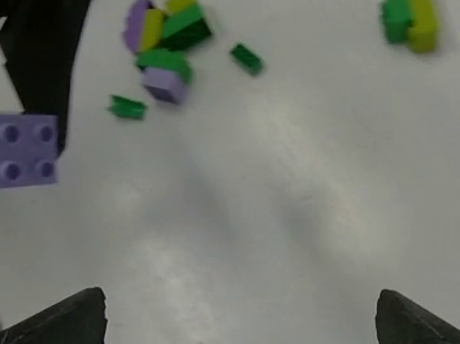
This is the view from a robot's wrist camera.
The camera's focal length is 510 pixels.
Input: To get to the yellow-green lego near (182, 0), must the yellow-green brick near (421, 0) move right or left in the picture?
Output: Left
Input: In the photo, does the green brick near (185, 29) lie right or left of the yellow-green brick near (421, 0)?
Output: Left
